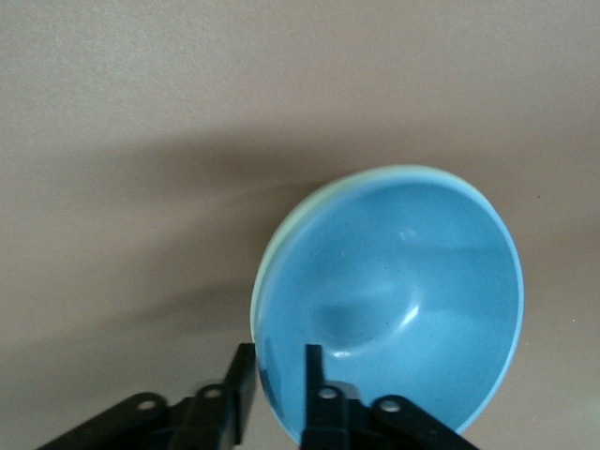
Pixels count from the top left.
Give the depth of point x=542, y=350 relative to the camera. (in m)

About 0.309 m.

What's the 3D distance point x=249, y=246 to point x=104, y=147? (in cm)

About 8.9 cm.

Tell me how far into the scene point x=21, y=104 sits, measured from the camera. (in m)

About 0.160 m.

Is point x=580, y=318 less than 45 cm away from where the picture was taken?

Yes.

